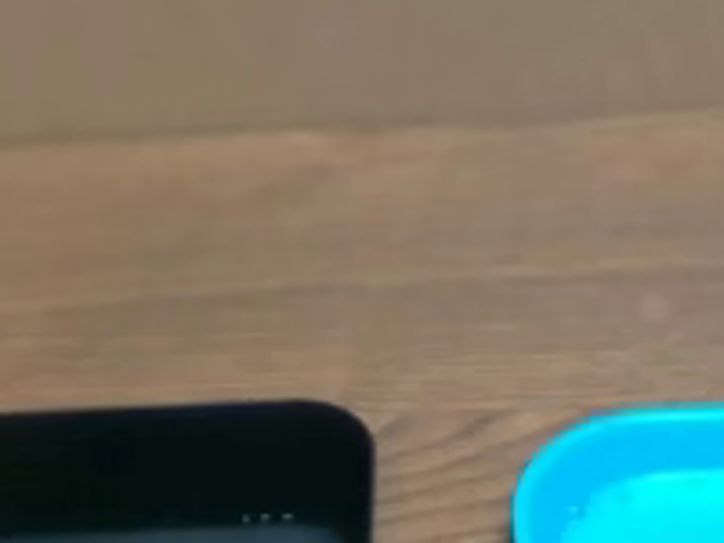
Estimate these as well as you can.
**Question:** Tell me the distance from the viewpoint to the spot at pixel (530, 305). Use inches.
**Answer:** Roughly 18.0 in from the viewpoint.

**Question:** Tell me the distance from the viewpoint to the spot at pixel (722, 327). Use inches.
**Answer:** Roughly 17.0 in from the viewpoint.

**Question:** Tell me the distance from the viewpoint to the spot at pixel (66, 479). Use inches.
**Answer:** Roughly 13.8 in from the viewpoint.

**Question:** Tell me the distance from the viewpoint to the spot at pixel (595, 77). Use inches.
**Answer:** Roughly 23.9 in from the viewpoint.

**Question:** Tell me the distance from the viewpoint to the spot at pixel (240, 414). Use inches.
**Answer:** Roughly 13.4 in from the viewpoint.

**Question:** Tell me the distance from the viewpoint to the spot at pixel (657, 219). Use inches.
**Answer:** Roughly 20.1 in from the viewpoint.

